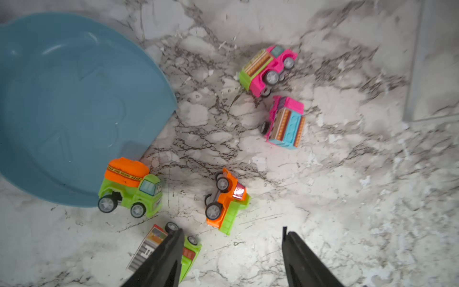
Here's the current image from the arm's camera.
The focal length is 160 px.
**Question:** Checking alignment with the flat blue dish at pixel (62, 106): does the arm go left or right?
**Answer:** Left.

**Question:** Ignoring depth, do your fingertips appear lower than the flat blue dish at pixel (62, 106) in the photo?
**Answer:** Yes.

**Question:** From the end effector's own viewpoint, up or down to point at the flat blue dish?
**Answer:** Up.

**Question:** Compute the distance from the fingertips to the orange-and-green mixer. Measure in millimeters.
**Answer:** 94 millimetres.

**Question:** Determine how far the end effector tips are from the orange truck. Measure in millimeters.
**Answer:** 46 millimetres.

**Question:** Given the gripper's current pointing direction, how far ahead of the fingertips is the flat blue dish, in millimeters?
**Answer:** 83 millimetres.

